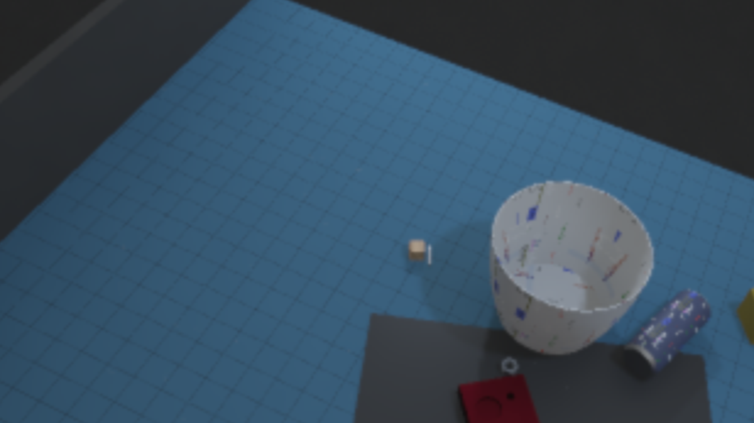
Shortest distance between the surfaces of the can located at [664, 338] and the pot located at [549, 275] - 3 cm
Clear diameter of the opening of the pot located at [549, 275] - 20 cm
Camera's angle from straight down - 40°
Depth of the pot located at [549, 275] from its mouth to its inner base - 14 cm
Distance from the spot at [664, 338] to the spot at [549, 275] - 19 cm
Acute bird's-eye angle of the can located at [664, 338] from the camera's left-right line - 43°
